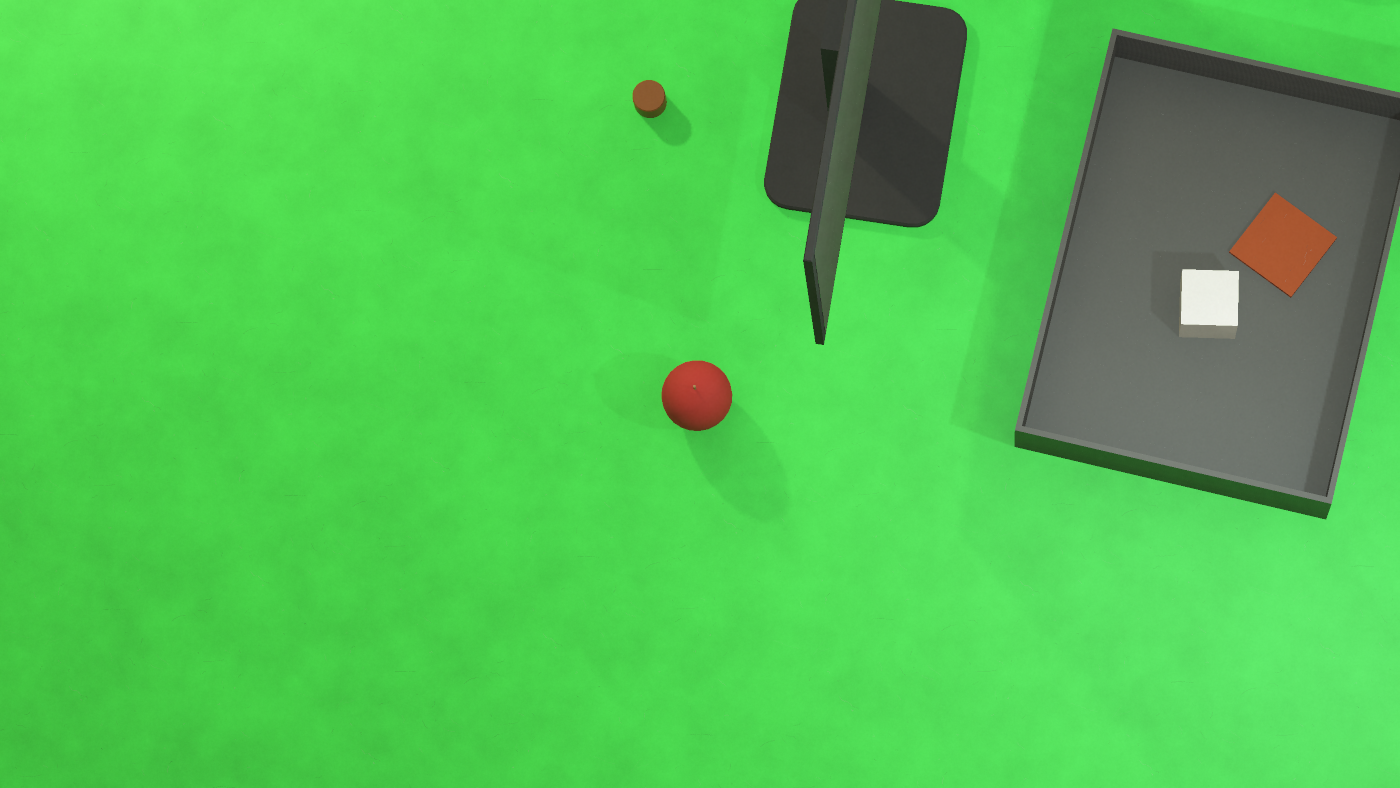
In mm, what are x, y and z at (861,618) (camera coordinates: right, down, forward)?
(152, 211, 4563)

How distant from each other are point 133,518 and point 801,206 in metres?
0.70

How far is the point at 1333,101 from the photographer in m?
4.63

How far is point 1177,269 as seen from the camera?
461.5 cm

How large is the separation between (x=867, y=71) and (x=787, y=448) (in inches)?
14.40

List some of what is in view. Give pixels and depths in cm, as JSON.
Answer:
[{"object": "cylinder", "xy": [649, 98], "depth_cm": 466.0}, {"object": "cube", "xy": [1208, 304], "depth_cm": 455.2}]

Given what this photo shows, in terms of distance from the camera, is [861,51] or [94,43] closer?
[861,51]

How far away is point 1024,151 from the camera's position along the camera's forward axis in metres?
4.65

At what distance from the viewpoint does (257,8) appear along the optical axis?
472.8 cm

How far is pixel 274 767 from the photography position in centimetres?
456.4

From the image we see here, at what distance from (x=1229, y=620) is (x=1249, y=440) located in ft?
0.57

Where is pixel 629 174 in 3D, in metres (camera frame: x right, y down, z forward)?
(-0.068, -0.211, 4.670)

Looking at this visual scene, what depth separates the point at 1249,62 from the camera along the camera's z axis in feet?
15.03

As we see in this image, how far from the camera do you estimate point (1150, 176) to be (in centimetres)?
463.7

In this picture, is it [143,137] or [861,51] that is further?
[143,137]

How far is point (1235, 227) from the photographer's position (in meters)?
4.62

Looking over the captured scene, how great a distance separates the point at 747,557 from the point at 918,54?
516 millimetres
